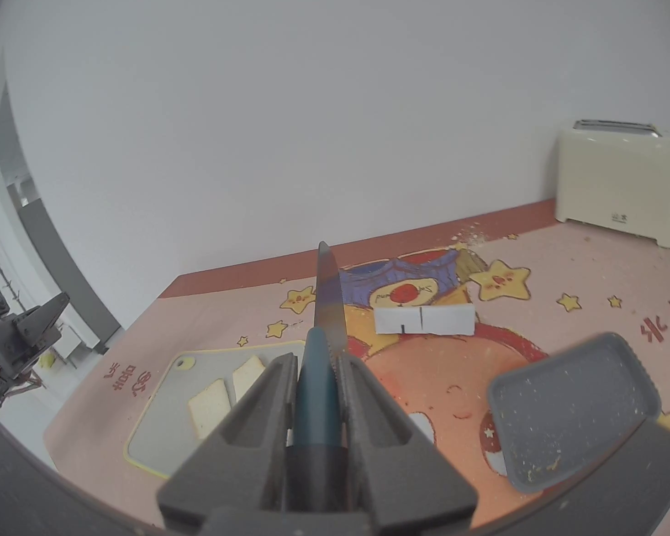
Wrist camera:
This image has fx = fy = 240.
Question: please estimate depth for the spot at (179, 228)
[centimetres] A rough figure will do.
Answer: ~47 centimetres

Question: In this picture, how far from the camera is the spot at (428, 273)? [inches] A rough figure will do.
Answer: ~12 inches

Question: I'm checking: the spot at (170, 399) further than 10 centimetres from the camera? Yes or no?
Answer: yes

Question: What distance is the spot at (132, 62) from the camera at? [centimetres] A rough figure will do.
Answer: ~25 centimetres

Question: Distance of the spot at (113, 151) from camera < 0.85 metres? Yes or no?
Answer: yes

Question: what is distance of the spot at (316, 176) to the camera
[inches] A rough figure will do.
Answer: ~17 inches

